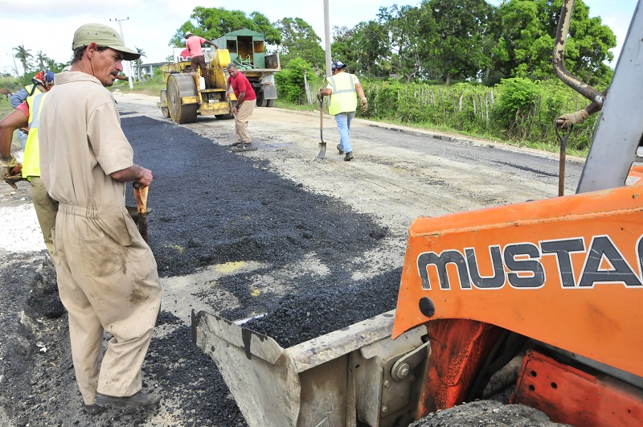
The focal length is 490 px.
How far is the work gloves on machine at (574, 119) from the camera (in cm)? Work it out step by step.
Opposite edges: (555, 123), (588, 114)
Real size ~ 11.8 cm
Size in the image = sqrt((588 - 555)**2 + (123 - 114)**2) = 34 px
Depth = focal length * real size / size in the image = 490 * 11.8 / 34 = 170.1 cm
